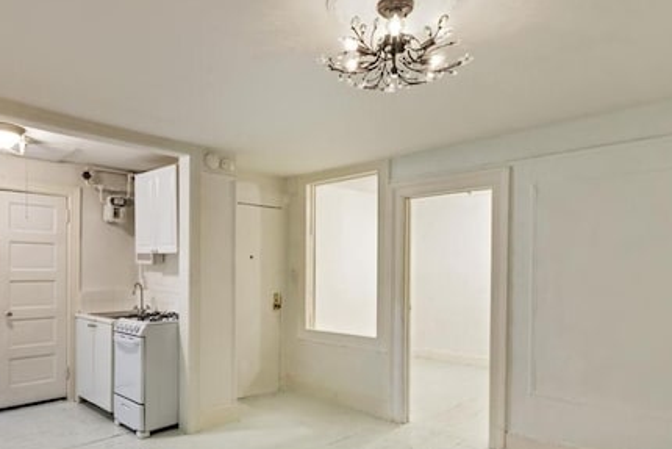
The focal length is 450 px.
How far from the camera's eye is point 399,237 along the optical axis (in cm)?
428

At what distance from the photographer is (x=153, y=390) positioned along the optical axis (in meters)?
3.51

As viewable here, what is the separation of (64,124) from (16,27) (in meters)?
1.25

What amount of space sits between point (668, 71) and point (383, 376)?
118 inches

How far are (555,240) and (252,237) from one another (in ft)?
9.25

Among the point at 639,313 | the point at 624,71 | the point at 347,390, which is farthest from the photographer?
the point at 347,390

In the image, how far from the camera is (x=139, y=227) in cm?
431

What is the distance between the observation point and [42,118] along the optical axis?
2.86m

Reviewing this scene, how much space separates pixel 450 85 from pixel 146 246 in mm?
3064

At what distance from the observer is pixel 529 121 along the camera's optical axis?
344 cm

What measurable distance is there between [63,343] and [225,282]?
76.7 inches

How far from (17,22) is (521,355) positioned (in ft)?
12.1

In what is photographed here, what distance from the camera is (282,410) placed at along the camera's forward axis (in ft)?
14.0

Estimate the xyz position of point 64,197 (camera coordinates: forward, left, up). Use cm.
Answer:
(440, 282, 28)

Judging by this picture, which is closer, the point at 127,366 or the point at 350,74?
the point at 350,74

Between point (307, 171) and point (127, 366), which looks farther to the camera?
point (307, 171)

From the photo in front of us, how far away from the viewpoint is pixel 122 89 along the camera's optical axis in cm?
258

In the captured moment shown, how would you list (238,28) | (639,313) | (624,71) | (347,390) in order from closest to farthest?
1. (238,28)
2. (624,71)
3. (639,313)
4. (347,390)

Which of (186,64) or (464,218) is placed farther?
(464,218)

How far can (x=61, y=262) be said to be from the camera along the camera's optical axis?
14.2ft

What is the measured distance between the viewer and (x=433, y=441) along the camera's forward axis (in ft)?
12.1

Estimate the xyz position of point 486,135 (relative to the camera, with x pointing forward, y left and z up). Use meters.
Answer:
(3.76, -1.13, 0.67)

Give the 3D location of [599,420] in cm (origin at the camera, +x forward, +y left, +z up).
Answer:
(323, -174, -132)
